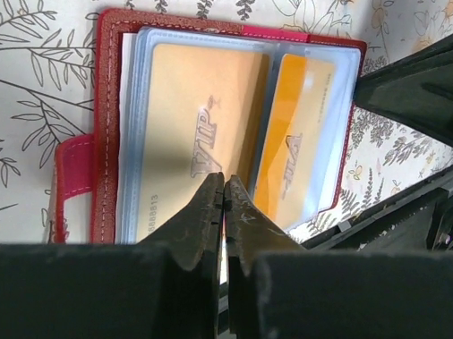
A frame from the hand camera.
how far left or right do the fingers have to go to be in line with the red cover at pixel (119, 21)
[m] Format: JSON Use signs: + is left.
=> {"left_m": 0.033}
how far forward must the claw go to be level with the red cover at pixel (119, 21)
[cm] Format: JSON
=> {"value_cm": 2.6}
